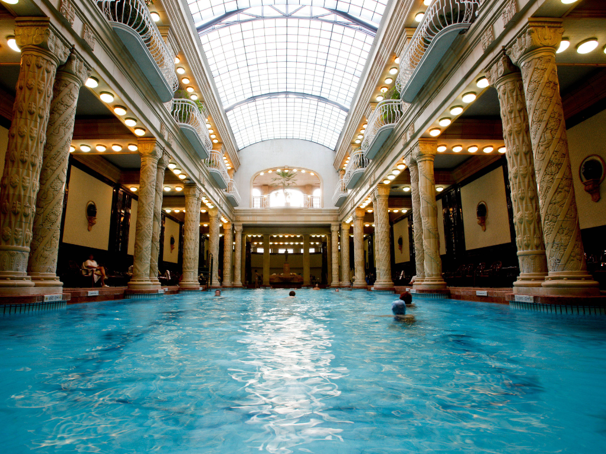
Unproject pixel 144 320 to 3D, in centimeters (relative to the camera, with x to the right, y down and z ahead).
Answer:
(-221, 130, 471)

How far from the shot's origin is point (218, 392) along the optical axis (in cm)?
170

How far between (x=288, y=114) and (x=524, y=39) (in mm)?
24848

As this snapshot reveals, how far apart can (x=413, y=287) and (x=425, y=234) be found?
5.52ft

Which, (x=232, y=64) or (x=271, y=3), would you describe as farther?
(x=232, y=64)

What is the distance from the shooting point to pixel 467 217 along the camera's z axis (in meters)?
14.9

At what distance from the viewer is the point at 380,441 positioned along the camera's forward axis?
119 centimetres

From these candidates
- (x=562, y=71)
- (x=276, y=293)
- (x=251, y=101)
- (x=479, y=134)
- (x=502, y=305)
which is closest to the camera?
(x=502, y=305)

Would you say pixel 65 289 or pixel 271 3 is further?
pixel 271 3

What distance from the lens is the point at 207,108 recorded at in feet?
53.8

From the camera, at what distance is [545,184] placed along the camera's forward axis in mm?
5442

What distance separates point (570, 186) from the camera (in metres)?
5.32

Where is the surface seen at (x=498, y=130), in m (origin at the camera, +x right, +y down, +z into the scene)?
(6.19, -3.05, 10.75)

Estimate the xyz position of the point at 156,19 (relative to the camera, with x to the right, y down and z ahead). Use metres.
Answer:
(-4.66, -6.62, 10.77)

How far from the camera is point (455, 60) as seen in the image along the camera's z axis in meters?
8.21

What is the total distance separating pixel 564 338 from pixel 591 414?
214 cm

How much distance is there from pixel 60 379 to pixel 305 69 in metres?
25.5

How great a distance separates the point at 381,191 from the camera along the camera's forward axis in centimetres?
1493

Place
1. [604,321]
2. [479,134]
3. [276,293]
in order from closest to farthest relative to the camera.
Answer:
1. [604,321]
2. [479,134]
3. [276,293]

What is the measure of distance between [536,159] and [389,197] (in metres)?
13.9

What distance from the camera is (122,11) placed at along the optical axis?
808cm

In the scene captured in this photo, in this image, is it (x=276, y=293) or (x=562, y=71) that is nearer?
(x=562, y=71)

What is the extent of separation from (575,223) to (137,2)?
10.4 metres
